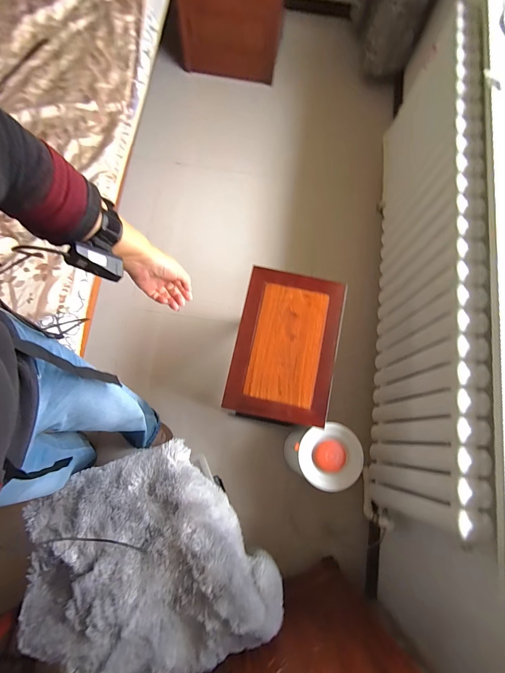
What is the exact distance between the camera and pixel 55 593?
2.483 feet

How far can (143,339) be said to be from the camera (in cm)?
133.7

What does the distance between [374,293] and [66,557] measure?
1548 millimetres

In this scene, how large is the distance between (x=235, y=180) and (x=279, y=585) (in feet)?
5.558

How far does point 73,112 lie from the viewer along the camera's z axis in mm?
1046

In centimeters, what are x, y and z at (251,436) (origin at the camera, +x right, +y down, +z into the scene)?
(-0.7, 41.8, 125.1)

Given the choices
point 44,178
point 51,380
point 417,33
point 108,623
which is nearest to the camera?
point 44,178

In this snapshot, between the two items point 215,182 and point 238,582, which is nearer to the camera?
point 238,582

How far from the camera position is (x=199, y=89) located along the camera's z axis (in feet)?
5.433

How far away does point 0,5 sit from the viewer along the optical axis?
114.7 cm

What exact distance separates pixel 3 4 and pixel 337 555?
221.4 cm

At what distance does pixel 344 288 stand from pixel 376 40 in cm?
135.7

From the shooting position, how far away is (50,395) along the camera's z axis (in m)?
0.535

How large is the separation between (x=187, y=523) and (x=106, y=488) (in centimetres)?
25.7

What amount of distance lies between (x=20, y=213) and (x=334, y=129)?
176.2cm

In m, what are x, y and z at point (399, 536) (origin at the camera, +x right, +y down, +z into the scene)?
(0.466, 0.644, 0.965)

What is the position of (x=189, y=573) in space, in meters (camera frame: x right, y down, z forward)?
(-0.166, 0.628, 0.761)

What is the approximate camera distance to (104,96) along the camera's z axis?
107.5cm

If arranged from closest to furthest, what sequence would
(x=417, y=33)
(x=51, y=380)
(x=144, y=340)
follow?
(x=51, y=380) < (x=144, y=340) < (x=417, y=33)

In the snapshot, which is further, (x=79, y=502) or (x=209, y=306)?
(x=209, y=306)

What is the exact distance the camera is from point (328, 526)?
3.652 feet

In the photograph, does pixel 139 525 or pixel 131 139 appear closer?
pixel 139 525

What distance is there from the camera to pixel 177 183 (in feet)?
5.145
